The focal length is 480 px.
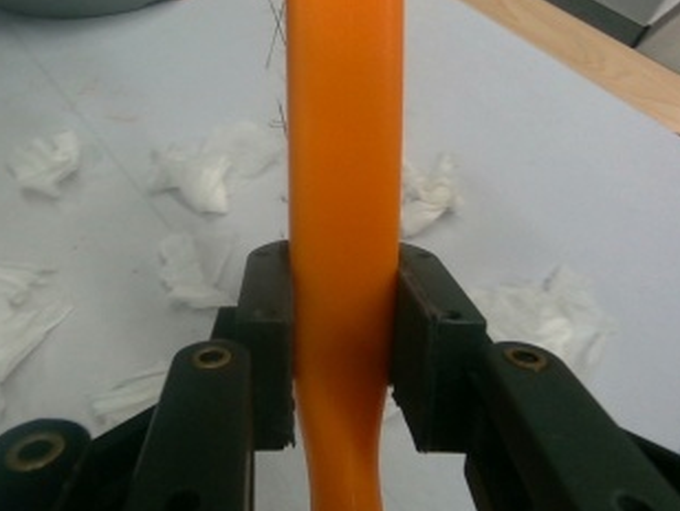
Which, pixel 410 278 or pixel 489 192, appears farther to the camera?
pixel 489 192

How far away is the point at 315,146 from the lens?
87 millimetres

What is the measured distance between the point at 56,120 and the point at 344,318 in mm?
271

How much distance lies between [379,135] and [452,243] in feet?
0.598

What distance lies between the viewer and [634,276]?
265mm

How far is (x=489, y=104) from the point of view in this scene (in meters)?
0.325

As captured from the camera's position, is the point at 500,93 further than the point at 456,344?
Yes

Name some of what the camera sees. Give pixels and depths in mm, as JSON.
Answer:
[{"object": "orange handle", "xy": [344, 157], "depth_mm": 88}]

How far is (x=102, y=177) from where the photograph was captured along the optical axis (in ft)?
0.851

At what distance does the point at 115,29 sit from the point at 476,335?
357 mm

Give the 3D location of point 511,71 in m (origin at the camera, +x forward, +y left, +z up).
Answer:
(0.347, -0.120, 0.129)

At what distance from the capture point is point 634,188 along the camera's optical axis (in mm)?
300

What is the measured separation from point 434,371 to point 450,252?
0.188 m

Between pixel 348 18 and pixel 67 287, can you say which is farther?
pixel 67 287

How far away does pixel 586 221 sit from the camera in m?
0.282

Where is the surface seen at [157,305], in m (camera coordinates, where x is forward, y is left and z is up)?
(0.223, 0.088, -0.024)

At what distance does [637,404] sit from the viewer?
0.228 meters

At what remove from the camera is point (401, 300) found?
0.092 metres
